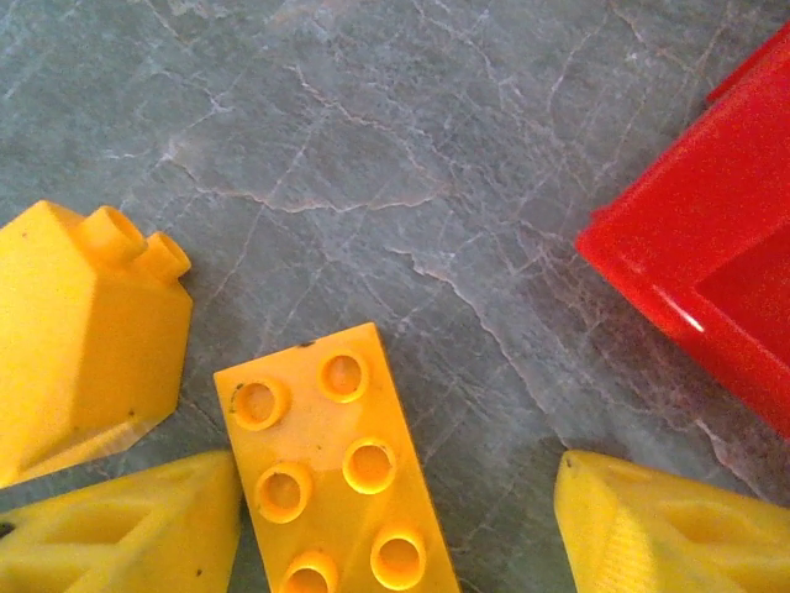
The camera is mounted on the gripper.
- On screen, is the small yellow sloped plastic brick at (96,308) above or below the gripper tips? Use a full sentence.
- The small yellow sloped plastic brick at (96,308) appears above the gripper tips in the photo.
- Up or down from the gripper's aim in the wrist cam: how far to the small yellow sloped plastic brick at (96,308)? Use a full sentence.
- The up/down offset of the small yellow sloped plastic brick at (96,308) from the tool axis, in the gripper frame, is 4.0 centimetres up.
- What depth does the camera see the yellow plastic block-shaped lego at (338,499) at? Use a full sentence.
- The range from the camera to the yellow plastic block-shaped lego at (338,499) is 8.4 centimetres.
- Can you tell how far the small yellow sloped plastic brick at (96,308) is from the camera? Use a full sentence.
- The camera sees the small yellow sloped plastic brick at (96,308) at a depth of 7.0 centimetres.
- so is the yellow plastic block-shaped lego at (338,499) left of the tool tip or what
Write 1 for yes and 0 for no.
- 1
